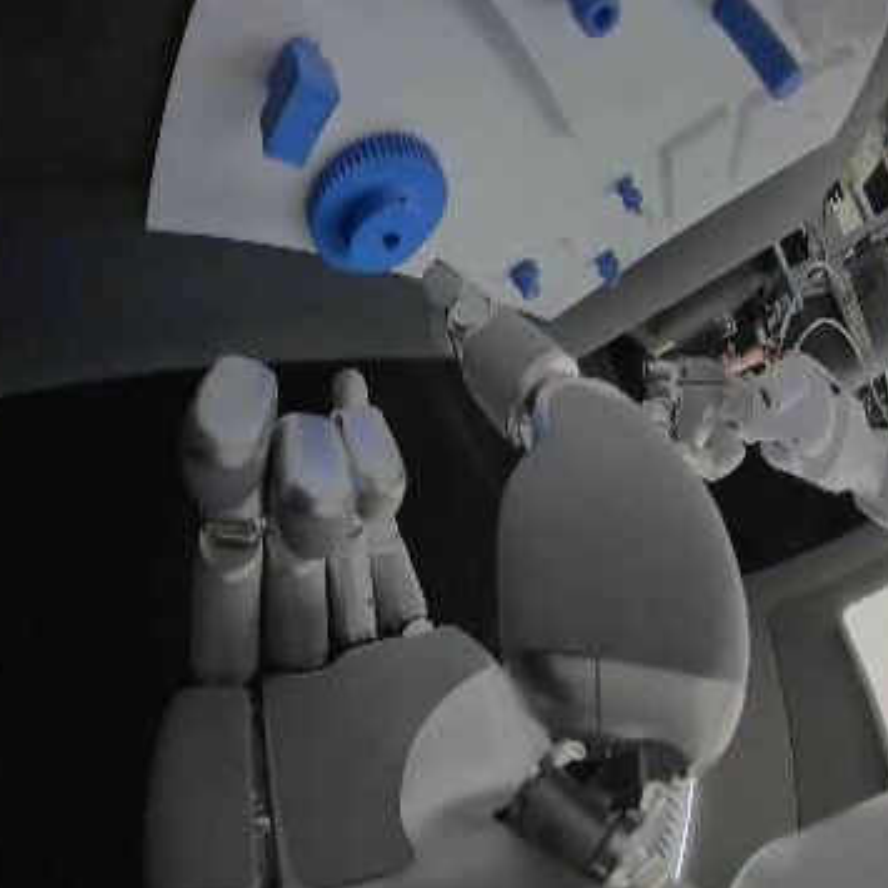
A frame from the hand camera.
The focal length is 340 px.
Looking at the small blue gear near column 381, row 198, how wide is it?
0.056 m
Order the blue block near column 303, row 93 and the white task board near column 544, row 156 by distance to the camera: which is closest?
the blue block
